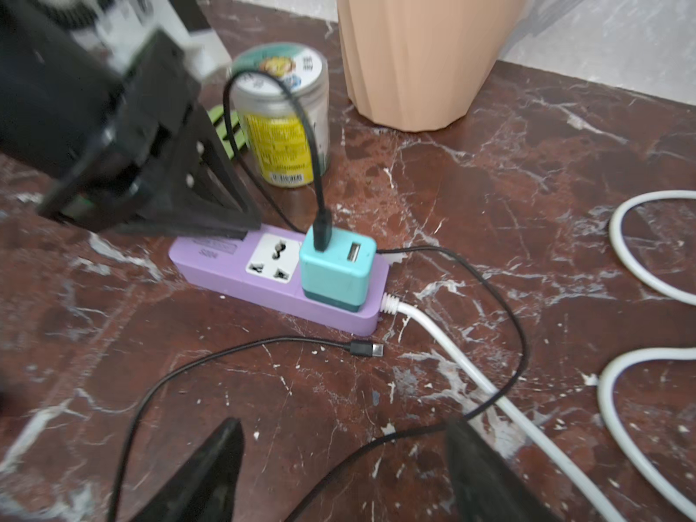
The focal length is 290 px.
Measured from the camera, the point at <632, 392> is 19.8 centimeters away.
The image puts the point at <567, 452> at a depth of 17.9 centimeters.
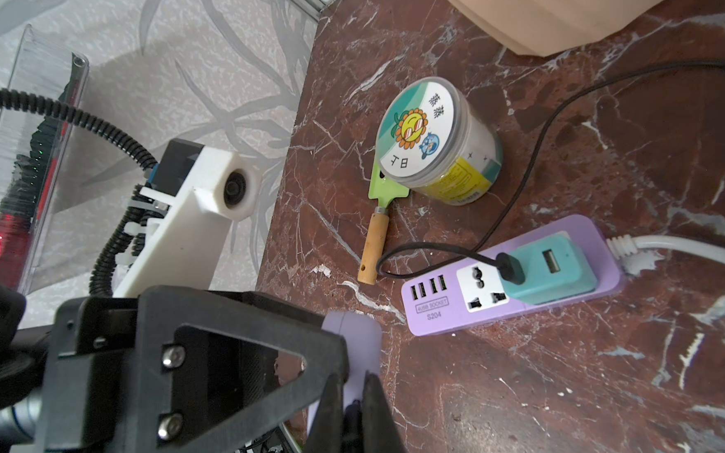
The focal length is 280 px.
Measured from the camera, the point at <132, 75> is 45.3 centimeters away.
The image puts the point at <506, 312> at a depth of 21.2 centimeters.
